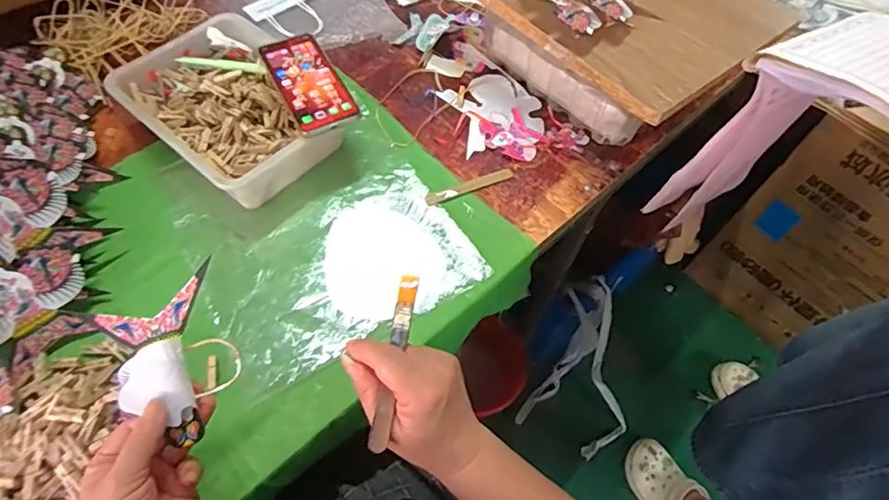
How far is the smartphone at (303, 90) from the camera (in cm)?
63.3
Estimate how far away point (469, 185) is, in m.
0.66
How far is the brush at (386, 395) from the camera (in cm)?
38.7
